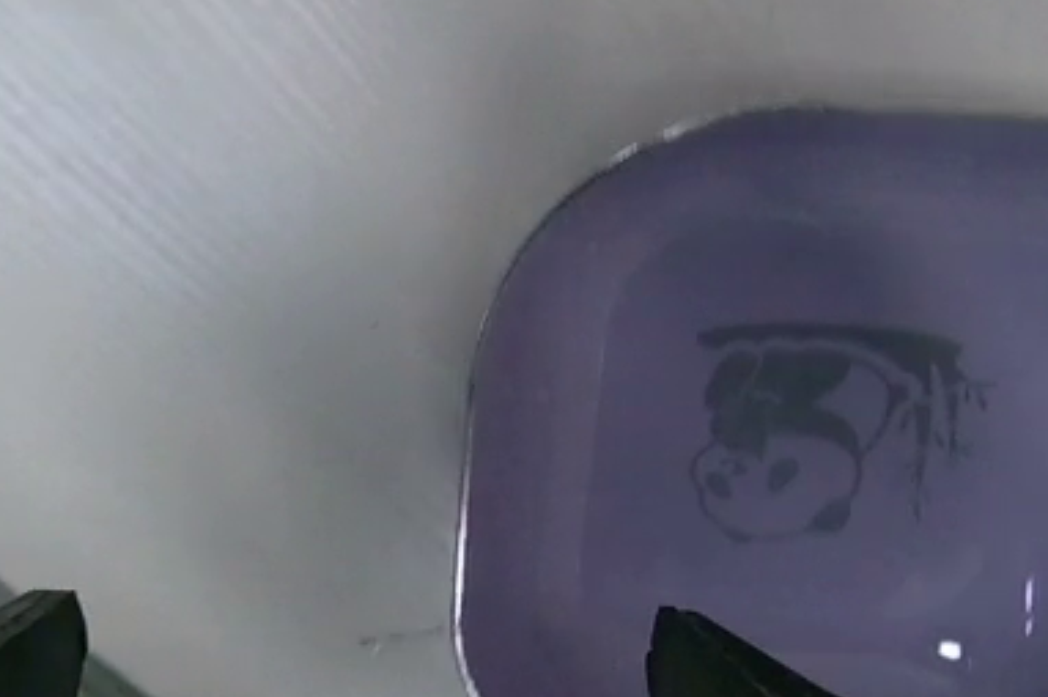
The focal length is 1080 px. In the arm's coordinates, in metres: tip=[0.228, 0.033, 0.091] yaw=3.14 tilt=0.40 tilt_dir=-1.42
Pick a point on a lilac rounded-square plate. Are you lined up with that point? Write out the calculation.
Lilac rounded-square plate: pixel (903, 396)
Where the gripper would land: (400, 392)
Error right in the image ≈ 0.100 m
Error up in the image ≈ 0.004 m
Image right, in the arm's axes = (cos(yaw), sin(yaw)) = (cos(3.14), sin(3.14)) = (-1.000, 0.002)
Image up, in the arm's axes = (-sin(yaw), cos(yaw)) = (-0.002, -1.000)
Move = error right × image right + error up × image up = 0.100 × (-1.000, 0.002) + 0.004 × (-0.002, -1.000) = (-0.100, -0.004) m
Target = tip + move = (0.228, 0.033) + (-0.100, -0.004) = (0.128, 0.029) m
Length of the move = √((-0.100)² + (-0.004)²) = 0.100 m
Lined up (within 0.02 m)? 0.100 ≥ 0.02, so no
